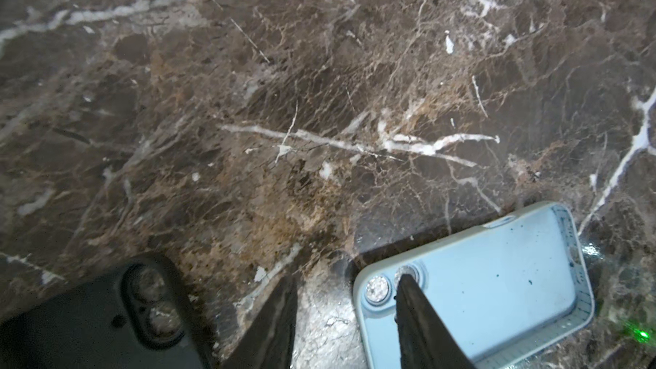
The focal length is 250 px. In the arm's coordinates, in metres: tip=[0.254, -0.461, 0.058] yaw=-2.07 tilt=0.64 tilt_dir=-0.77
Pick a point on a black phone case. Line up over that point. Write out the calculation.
Black phone case: pixel (83, 330)
Going straight down, the gripper lands at: (329, 260)
Offset right in the picture ≈ -0.111 m
Offset up in the picture ≈ -0.022 m
Picture right, in the arm's axes = (cos(yaw), sin(yaw)) = (cos(-2.07), sin(-2.07)) = (-0.479, -0.878)
Picture up, in the arm's axes = (-sin(yaw), cos(yaw)) = (0.878, -0.479)
Move = offset right × picture right + offset up × picture up = -0.111 × (-0.479, -0.878) + (-0.022) × (0.878, -0.479) = (0.034, 0.108) m
New position = tip + move = (0.254, -0.461) + (0.034, 0.108) = (0.288, -0.353) m
Distance to move = √(0.034² + 0.108²) = 0.113 m
Already lined up (within 0.02 m)? 0.113 ≥ 0.02, so no
